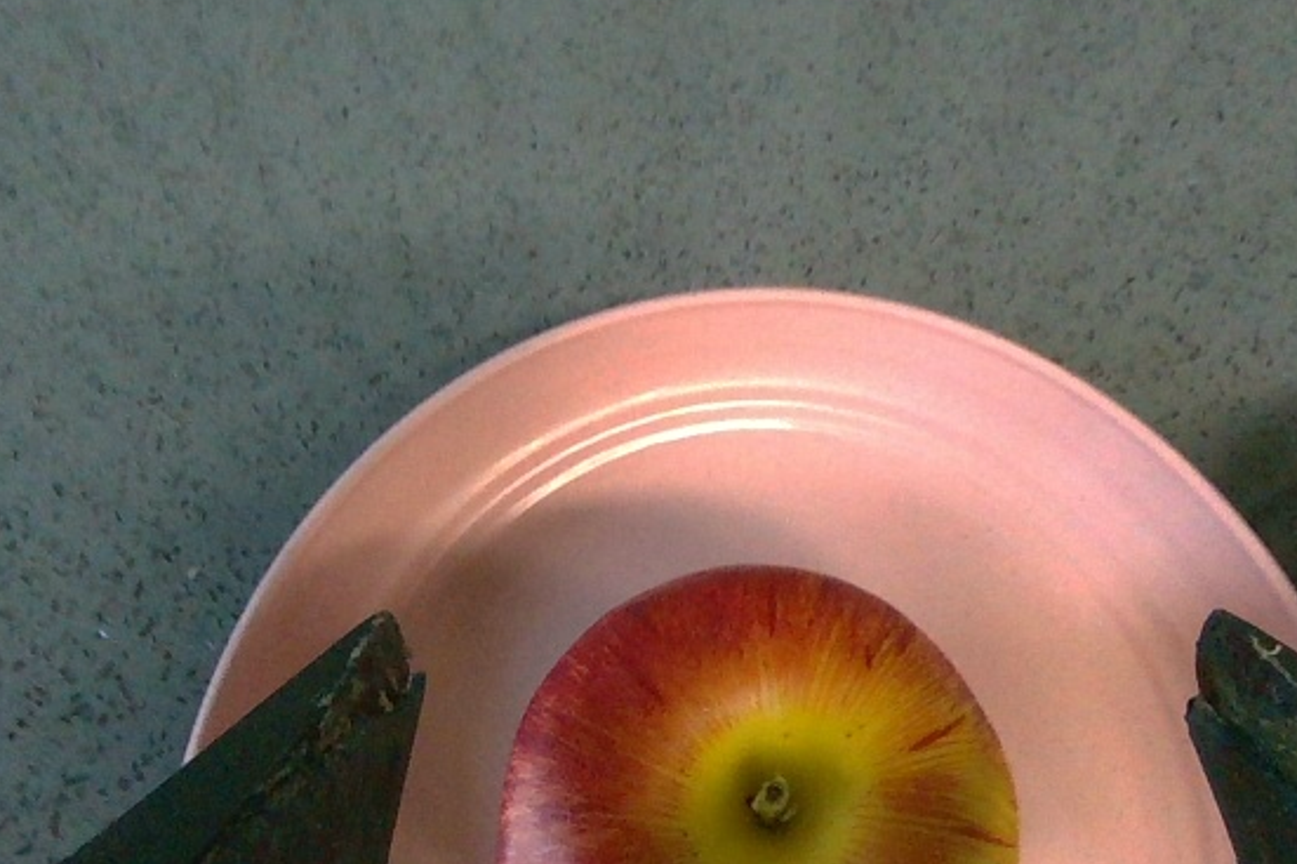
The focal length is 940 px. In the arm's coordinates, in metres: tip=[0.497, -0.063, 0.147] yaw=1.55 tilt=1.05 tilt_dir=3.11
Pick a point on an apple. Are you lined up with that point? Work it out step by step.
Apple: at (761, 789)
Where the gripper would land if lowered straight down: (761, 687)
Offset right in the picture ≈ 0.000 m
Offset up in the picture ≈ -0.012 m
Picture right, in the arm's axes = (cos(yaw), sin(yaw)) = (cos(1.55), sin(1.55)) = (0.021, 1.000)
Picture up, in the arm's axes = (-sin(yaw), cos(yaw)) = (-1.000, 0.021)
Move = offset right × picture right + offset up × picture up = 0.000 × (0.021, 1.000) + (-0.012) × (-1.000, 0.021) = (0.012, 0.000) m
New position = tip + move = (0.497, -0.063) + (0.012, 0.000) = (0.509, -0.063) m
Distance to move = √(0.012² + 0.000²) = 0.012 m
Lined up (within 0.02 m)? 0.012 < 0.02, so yes
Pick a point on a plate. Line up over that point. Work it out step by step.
Plate: at (752, 439)
Where the gripper would land if lowered straight down: (761, 687)
Offset right in the picture ≈ 0.005 m
Offset up in the picture ≈ 0.069 m
Picture right, in the arm's axes = (cos(yaw), sin(yaw)) = (cos(1.55), sin(1.55)) = (0.021, 1.000)
Picture up, in the arm's axes = (-sin(yaw), cos(yaw)) = (-1.000, 0.021)
Move = offset right × picture right + offset up × picture up = 0.005 × (0.021, 1.000) + 0.069 × (-1.000, 0.021) = (-0.069, 0.006) m
New position = tip + move = (0.497, -0.063) + (-0.069, 0.006) = (0.428, -0.057) m
Distance to move = √((-0.069)² + 0.006²) = 0.069 m
Lined up to begin with (within 0.02 m)? 0.069 ≥ 0.02, so no
